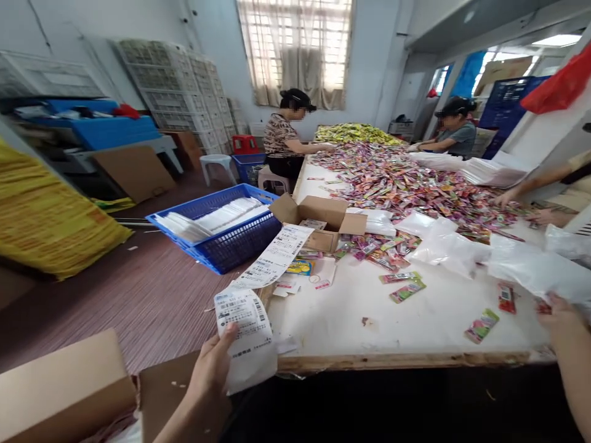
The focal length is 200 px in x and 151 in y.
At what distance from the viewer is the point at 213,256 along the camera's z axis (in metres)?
1.235

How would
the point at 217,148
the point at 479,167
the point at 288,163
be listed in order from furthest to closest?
the point at 217,148, the point at 288,163, the point at 479,167

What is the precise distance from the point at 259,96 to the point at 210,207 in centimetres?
392.1

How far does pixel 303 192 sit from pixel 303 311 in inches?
29.14

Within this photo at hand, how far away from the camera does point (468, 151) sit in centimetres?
152.0

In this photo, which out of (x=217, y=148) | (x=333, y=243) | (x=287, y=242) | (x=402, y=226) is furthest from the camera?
(x=217, y=148)

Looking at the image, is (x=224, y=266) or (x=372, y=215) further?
(x=224, y=266)

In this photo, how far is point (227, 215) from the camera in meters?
1.462

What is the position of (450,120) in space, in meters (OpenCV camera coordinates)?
(1.403, -1.221, 1.545)

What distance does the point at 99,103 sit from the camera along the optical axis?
78.68 inches

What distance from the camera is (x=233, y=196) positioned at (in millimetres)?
1635

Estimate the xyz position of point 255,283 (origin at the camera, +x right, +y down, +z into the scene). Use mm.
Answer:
(-77, 168, 423)

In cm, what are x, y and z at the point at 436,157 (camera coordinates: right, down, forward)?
(101.6, -61.8, 125.0)

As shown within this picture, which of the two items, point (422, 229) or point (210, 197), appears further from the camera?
point (210, 197)

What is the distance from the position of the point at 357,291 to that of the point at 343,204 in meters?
0.371

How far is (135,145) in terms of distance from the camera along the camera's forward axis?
226.9 centimetres

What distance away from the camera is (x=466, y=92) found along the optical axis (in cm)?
270.5

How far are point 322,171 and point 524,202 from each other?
128.0 cm

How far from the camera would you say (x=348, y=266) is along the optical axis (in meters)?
0.572

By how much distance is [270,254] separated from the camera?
1.655 feet

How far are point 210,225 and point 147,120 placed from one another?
6.515 feet

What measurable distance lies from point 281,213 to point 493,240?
2.276ft
